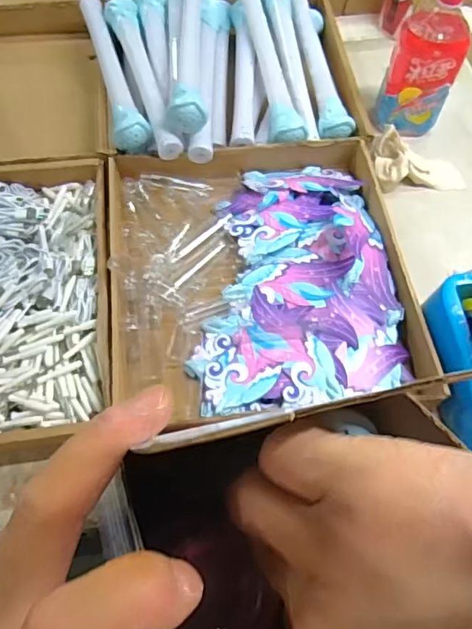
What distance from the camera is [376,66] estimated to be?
92.2cm

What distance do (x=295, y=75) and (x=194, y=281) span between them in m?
0.381

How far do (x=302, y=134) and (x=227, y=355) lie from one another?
34.2cm

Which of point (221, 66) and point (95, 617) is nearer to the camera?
point (95, 617)

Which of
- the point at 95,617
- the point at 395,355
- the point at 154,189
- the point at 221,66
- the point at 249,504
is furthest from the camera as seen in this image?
the point at 221,66

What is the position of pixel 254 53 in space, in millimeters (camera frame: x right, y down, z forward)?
(28, -405, 804)

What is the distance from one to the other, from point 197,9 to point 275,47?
130mm

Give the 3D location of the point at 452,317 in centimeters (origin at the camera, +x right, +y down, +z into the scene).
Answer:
(23.8, 0.2, 59.8)

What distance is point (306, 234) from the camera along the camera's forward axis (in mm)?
705

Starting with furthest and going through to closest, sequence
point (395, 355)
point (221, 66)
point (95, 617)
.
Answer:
point (221, 66), point (395, 355), point (95, 617)

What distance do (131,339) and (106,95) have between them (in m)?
0.384

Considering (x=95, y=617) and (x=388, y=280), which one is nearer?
(x=95, y=617)

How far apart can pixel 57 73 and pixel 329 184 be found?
0.491 meters

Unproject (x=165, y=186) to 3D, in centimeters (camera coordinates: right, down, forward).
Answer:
(-9.9, -18.0, 73.8)

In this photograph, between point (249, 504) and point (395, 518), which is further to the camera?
point (249, 504)

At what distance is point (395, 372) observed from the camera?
0.636 meters

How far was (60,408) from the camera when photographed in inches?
23.64

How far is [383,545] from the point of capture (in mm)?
129

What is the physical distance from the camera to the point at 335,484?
14.0cm

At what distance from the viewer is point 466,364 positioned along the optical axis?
22.78 inches

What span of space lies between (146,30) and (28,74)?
213 millimetres

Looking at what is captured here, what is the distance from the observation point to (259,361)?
63.6 centimetres

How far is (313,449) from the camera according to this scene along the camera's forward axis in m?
0.148
